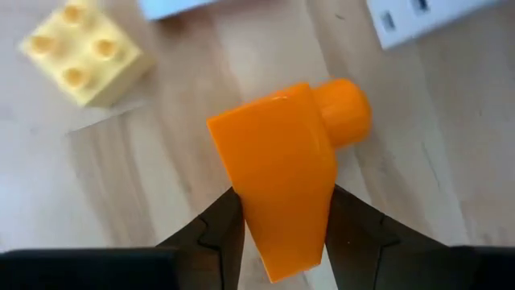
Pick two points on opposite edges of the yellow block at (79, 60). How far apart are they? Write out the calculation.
Actual size: about 3.1 cm
Edge pixels: (57, 84), (115, 24)
Size in the image = sqrt((115 - 57)^2 + (84 - 24)^2) = 83 px
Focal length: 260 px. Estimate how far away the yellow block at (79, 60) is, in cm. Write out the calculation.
Distance = focal length * actual size / size in the image = 260 * 3.1 / 83 = 9.7 cm
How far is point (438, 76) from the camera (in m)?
0.13
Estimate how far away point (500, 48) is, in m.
0.13
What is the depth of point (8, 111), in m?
0.12
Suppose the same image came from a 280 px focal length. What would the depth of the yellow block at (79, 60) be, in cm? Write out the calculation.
Distance = focal length * actual size / size in the image = 280 * 3.1 / 83 = 10.5 cm
